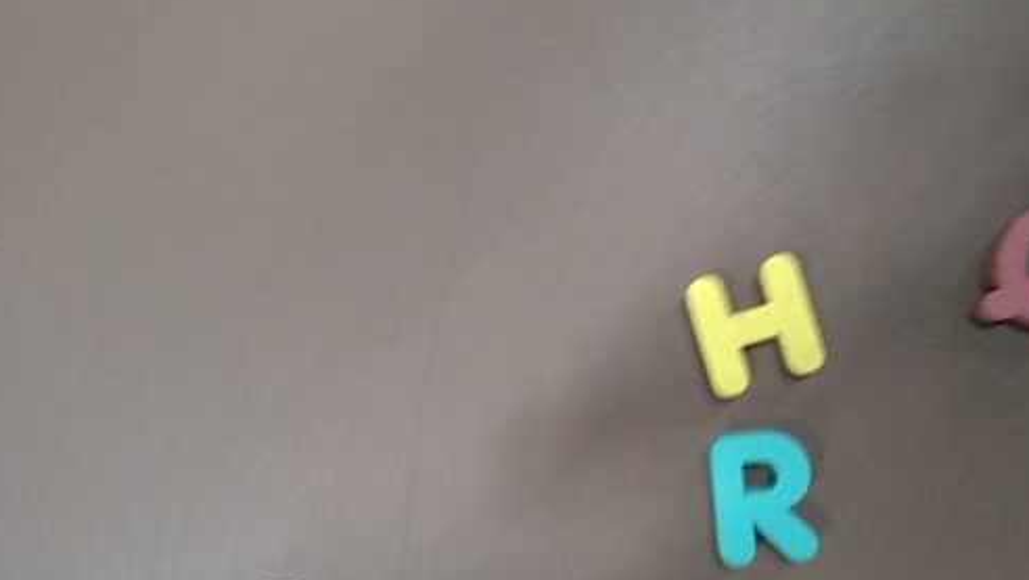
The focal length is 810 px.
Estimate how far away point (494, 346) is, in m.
0.221
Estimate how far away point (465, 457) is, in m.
0.221
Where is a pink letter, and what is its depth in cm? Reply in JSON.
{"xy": [1019, 298], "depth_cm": 20.5}
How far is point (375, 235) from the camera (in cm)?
22.4
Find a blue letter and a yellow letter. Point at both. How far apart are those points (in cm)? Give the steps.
Blue letter: pixel (749, 511), depth ≈ 21.0 cm
Yellow letter: pixel (787, 319), depth ≈ 21.0 cm
Offset across the image ≈ 5.1 cm
Depth offset = 21.0 - 21.0 = 0.0 cm
Distance = sqrt(offset across the image^2 + depth offset^2) = sqrt(5.1^2 + 0.0^2) = 5.1 cm
